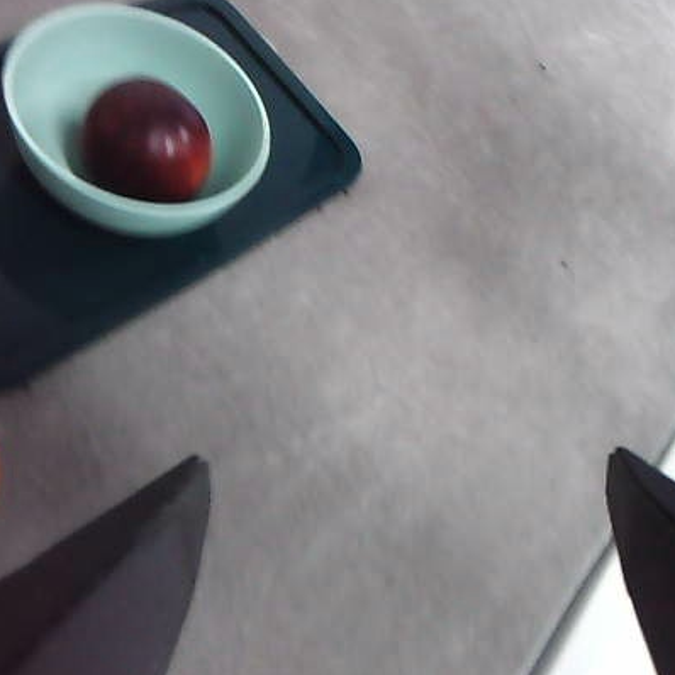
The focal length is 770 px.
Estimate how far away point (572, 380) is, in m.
0.495
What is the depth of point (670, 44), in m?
0.781
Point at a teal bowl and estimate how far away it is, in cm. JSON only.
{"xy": [90, 46], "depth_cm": 39.7}
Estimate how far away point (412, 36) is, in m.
0.592
